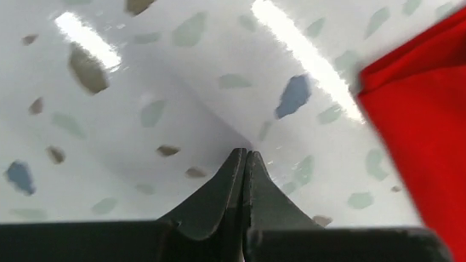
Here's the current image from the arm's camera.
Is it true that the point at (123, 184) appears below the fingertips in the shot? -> Yes.
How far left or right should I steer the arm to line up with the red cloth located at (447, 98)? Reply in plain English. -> Roughly 9.5 cm to the right for the red cloth located at (447, 98).
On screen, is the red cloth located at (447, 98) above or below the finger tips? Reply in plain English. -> The red cloth located at (447, 98) appears above the finger tips in the 2D image.
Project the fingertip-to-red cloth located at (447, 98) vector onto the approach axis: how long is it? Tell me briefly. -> 2.5 cm or so.
